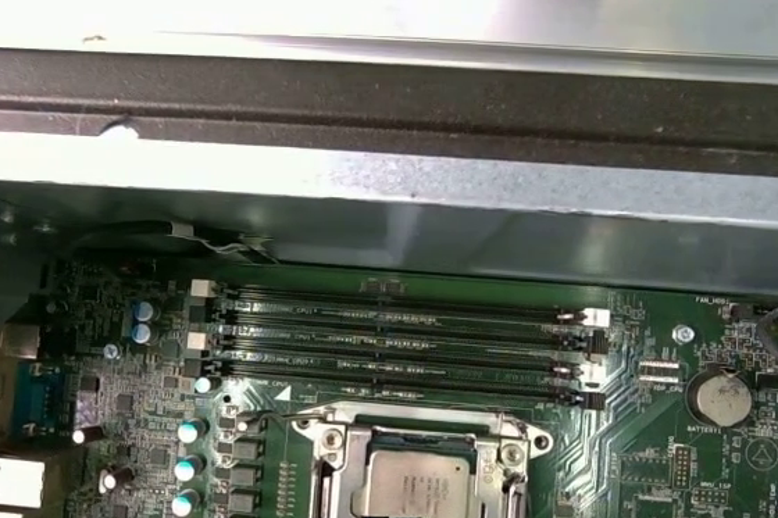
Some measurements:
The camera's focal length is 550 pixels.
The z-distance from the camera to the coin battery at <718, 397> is 21 cm.
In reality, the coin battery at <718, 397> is 2 cm wide.
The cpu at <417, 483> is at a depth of 21 cm.
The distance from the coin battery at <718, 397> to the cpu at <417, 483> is 12 cm.
